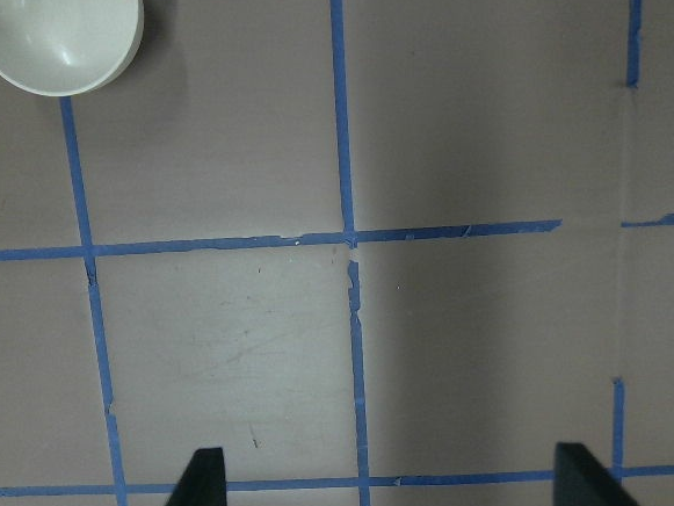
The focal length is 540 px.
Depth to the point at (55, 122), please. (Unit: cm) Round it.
48 centimetres
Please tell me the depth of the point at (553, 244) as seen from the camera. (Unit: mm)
474 millimetres
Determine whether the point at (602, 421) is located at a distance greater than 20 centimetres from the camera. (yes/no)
yes
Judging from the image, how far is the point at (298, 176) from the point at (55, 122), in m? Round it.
0.22 metres
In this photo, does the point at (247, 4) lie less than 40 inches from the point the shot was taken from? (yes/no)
yes
